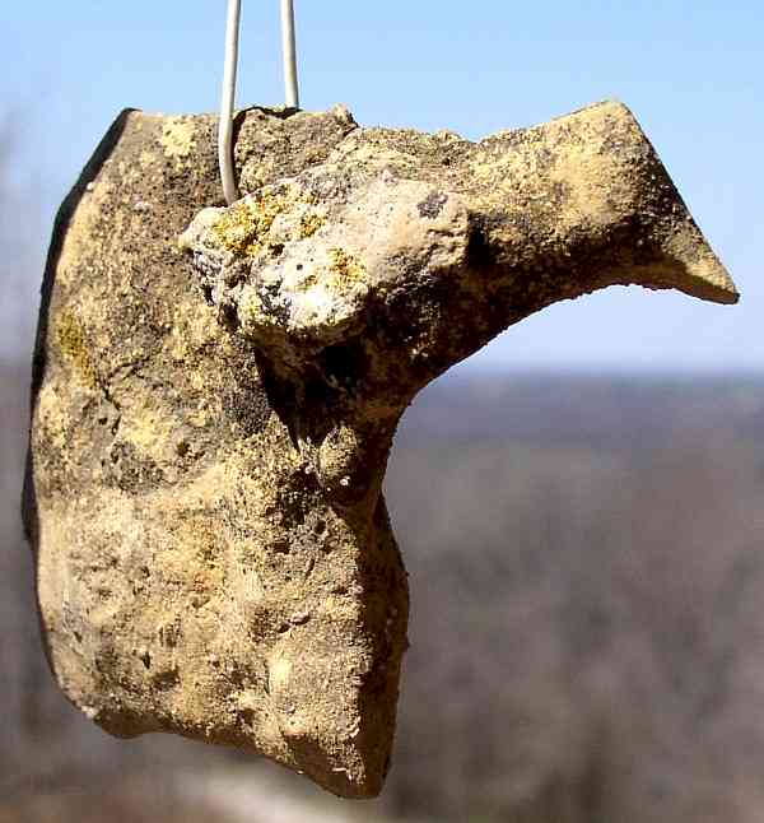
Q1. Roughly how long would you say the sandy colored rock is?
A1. roughly 8.5 cm

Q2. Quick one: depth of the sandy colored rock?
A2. roughly 19.7 cm

